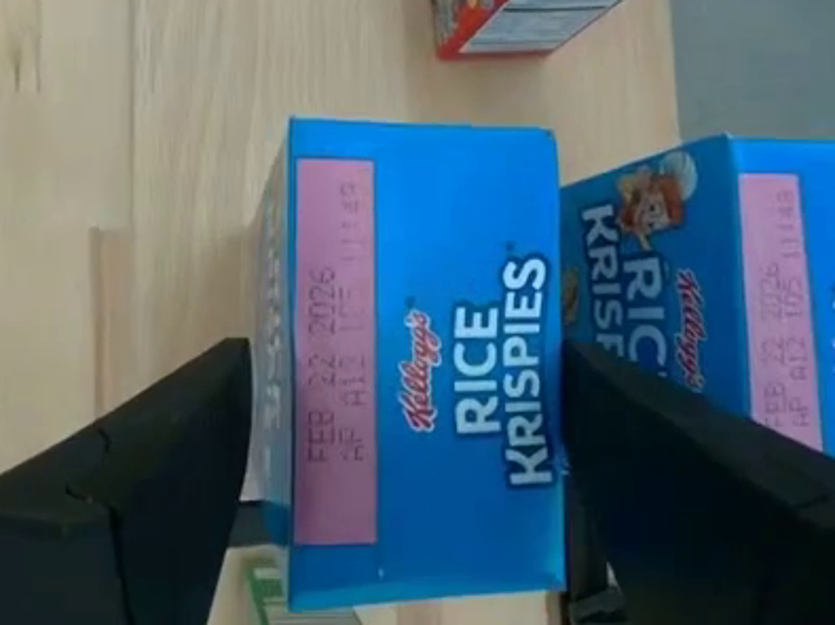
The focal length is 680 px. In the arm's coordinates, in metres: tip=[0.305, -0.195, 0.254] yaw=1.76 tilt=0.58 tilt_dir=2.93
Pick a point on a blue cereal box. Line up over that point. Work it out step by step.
Blue cereal box: pixel (409, 226)
Going straight down, the gripper lands at: (407, 370)
Gap right in the image ≈ -0.004 m
Gap up in the image ≈ 0.020 m
Image right, in the arm's axes = (cos(yaw), sin(yaw)) = (cos(1.76), sin(1.76)) = (-0.188, 0.982)
Image up, in the arm's axes = (-sin(yaw), cos(yaw)) = (-0.982, -0.188)
Move = gap right × image right + gap up × image up = -0.004 × (-0.188, 0.982) + 0.020 × (-0.982, -0.188) = (-0.019, -0.008) m
New position = tip + move = (0.305, -0.195) + (-0.019, -0.008) = (0.286, -0.203) m
Length of the move = √((-0.019)² + (-0.008)²) = 0.021 m
Lined up before the move (within 0.02 m)? 0.021 ≥ 0.02, so no
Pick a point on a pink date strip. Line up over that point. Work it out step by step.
Pink date strip: pixel (332, 182)
Going straight down, the gripper lands at: (407, 370)
Gap right in the image ≈ -0.015 m
Gap up in the image ≈ 0.026 m
Image right, in the arm's axes = (cos(yaw), sin(yaw)) = (cos(1.76), sin(1.76)) = (-0.188, 0.982)
Image up, in the arm's axes = (-sin(yaw), cos(yaw)) = (-0.982, -0.188)
Move = gap right × image right + gap up × image up = -0.015 × (-0.188, 0.982) + 0.026 × (-0.982, -0.188) = (-0.023, -0.020) m
New position = tip + move = (0.305, -0.195) + (-0.023, -0.020) = (0.282, -0.215) m
Length of the move = √((-0.023)² + (-0.020)²) = 0.030 m
Lined up before the move (within 0.02 m)? 0.030 ≥ 0.02, so no
